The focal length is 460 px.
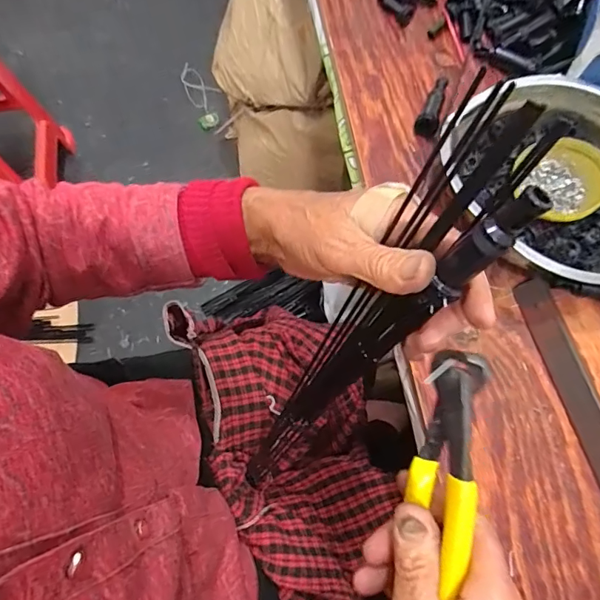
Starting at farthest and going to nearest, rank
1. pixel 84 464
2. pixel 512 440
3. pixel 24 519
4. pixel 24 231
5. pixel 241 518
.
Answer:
pixel 241 518 → pixel 512 440 → pixel 24 231 → pixel 84 464 → pixel 24 519

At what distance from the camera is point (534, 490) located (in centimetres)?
39.2

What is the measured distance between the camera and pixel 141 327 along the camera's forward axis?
4.018 feet

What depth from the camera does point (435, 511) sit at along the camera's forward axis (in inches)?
9.29

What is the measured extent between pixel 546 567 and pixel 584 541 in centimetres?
4.0

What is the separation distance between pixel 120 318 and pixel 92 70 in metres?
0.961

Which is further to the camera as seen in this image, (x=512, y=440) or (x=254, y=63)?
(x=254, y=63)

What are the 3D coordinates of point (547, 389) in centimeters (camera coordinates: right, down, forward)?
(22.6, 8.3, 42.3)

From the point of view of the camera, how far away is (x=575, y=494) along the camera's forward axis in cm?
39.1

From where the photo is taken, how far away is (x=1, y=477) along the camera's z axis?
0.177 meters

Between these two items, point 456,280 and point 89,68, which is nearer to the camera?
point 456,280

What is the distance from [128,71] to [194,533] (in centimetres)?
169.7

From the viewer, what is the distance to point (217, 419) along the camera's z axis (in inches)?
21.07

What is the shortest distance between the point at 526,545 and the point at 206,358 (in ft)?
1.300

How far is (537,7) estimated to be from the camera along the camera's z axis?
0.545m

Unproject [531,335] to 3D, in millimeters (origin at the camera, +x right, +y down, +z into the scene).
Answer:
(218, 35, 442)

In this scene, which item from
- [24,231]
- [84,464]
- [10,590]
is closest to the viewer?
[10,590]

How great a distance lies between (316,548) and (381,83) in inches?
20.84

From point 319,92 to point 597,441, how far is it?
0.738 meters

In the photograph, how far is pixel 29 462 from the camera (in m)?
0.193

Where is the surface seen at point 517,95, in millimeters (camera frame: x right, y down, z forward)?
(209, -196, 470)

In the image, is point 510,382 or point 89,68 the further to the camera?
point 89,68

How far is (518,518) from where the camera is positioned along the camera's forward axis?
38.1cm
